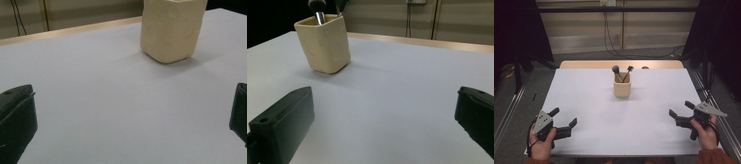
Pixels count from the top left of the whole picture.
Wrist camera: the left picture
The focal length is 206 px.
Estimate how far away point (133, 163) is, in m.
0.20
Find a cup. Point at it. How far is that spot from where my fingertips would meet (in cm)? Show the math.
Where the fingertips would meet: pixel (130, 92), depth ≈ 11.4 cm
Cup: pixel (171, 24), depth ≈ 31.3 cm
Forward = object depth − fingertip depth = 31.3 − 11.4 = 19.9 cm
Right of the fingertips ≈ 8.0 cm
Down from the fingertips ≈ -9.0 cm
Total distance = √(forward² + right² + down²) = √(19.9² + 8.0² + (-9.0)²) = 23.3 cm
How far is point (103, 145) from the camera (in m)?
0.21
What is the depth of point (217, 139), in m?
0.22
